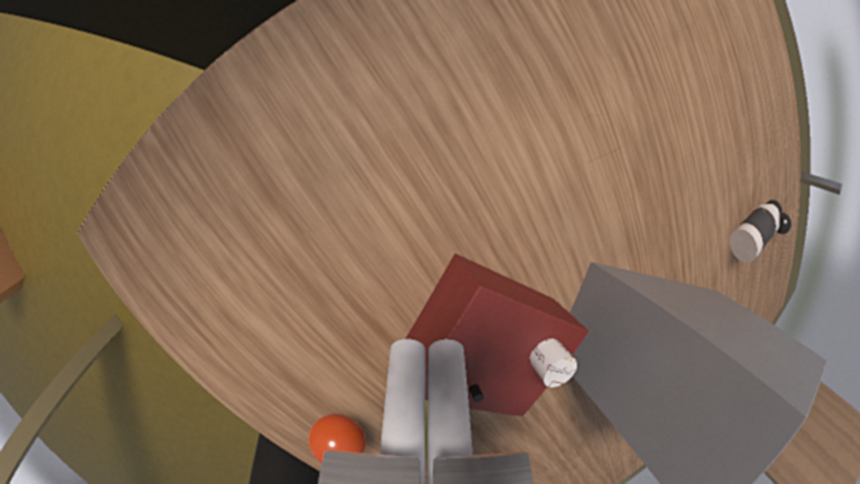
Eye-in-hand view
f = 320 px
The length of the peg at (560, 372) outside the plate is 0.7 inches.
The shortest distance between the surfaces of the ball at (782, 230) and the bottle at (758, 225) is 2.5 inches.
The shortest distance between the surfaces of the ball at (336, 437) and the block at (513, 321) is 2.6 inches.
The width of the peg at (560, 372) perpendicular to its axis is 0.8 inches.
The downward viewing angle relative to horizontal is 68 degrees.
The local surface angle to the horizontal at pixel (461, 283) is 90 degrees.
